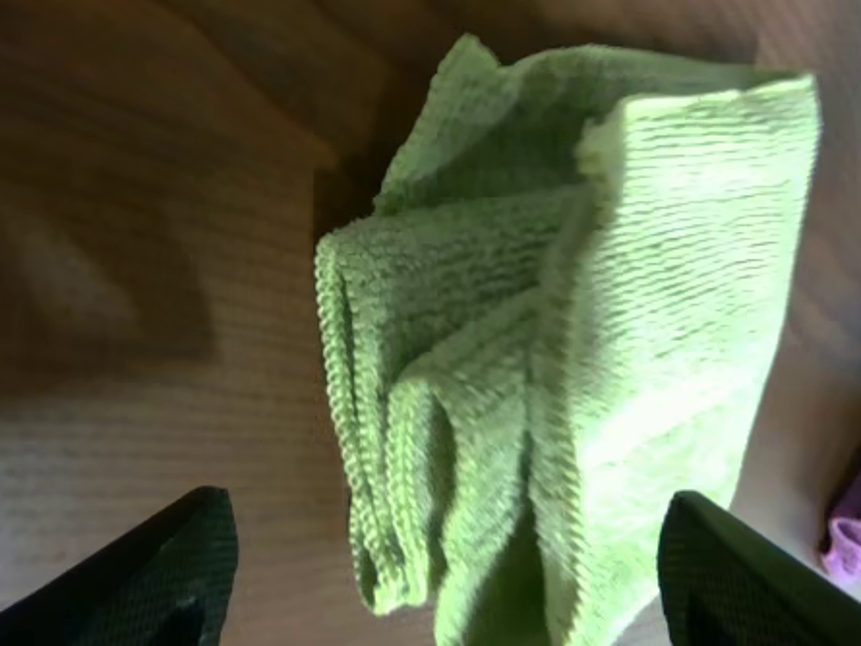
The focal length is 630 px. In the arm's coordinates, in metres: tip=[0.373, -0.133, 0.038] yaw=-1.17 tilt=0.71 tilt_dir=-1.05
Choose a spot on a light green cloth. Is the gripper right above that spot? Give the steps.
Light green cloth: pixel (556, 285)
Going straight down, the gripper lands at: (281, 395)
Offset right in the picture ~ 0.037 m
Offset up in the picture ~ 0.027 m
Picture right, in the arm's axes = (cos(yaw), sin(yaw)) = (cos(-1.17), sin(-1.17)) = (0.390, -0.921)
Picture up, in the arm's axes = (-sin(yaw), cos(yaw)) = (0.921, 0.390)
Move = offset right * picture right + offset up * picture up = 0.037 * (0.390, -0.921) + 0.027 * (0.921, 0.390) = (0.039, -0.024) m
Target = tip + move = (0.373, -0.133) + (0.039, -0.024) = (0.412, -0.157) m
Distance to move = sqrt(0.039**2 + (-0.024)**2) = 0.046 m
Lined up (within 0.02 m)? 0.046 >= 0.02, so no
